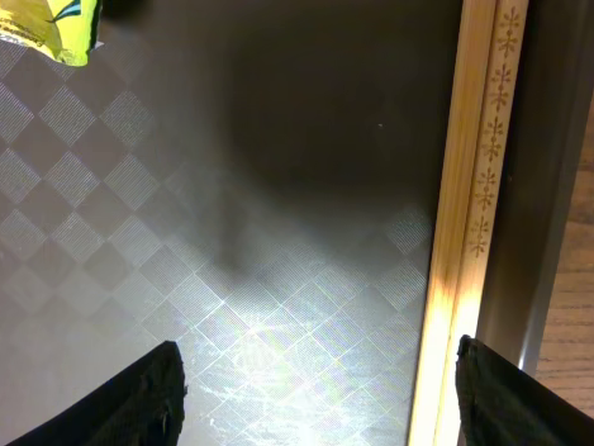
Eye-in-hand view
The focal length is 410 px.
[request] Does the yellow-green packet located at (37, 25) need moving right or left to be centred horizontally in the frame?
[reply] right
[request] Based on the image, should the gripper go left or right to retreat from the brown serving tray located at (227, 189)?
[reply] right
[request] Given the wooden chopsticks located at (474, 216), is the yellow-green packet located at (37, 25) down or up from it in the picture?
[reply] up
[request] Can you tell if your hand is to the right of the wooden chopsticks located at (474, 216)?
[reply] no
[request] Should the gripper go up or down in the frame to retreat from the brown serving tray located at (227, 189)?
[reply] down
